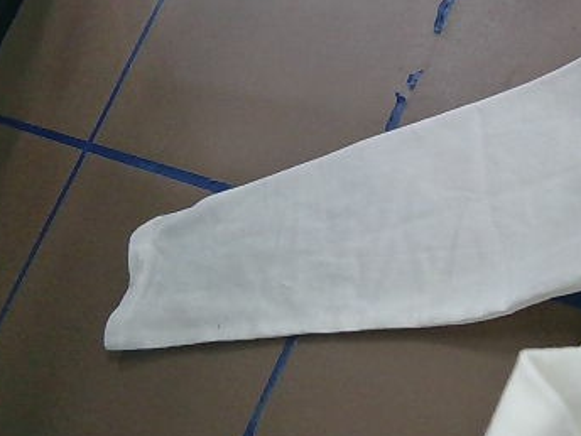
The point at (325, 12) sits 24 in from the camera.
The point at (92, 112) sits 33 in from the camera.
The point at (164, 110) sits 29 in from the camera.
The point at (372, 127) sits 21 in from the camera.
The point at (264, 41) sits 26 in from the camera.
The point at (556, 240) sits 16 in from the camera.
